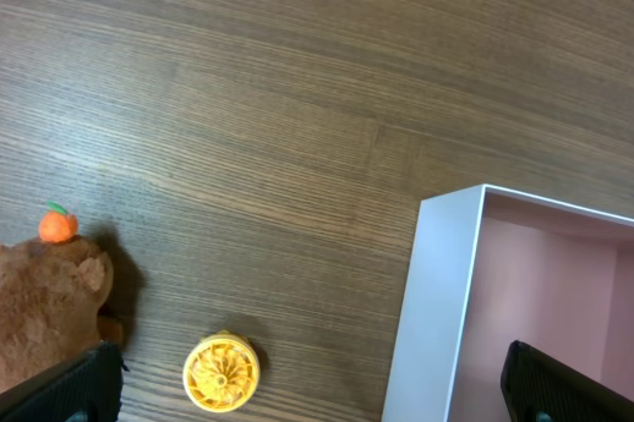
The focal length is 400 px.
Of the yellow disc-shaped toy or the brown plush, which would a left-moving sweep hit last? The brown plush
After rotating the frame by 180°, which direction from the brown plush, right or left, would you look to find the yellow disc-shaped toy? Left
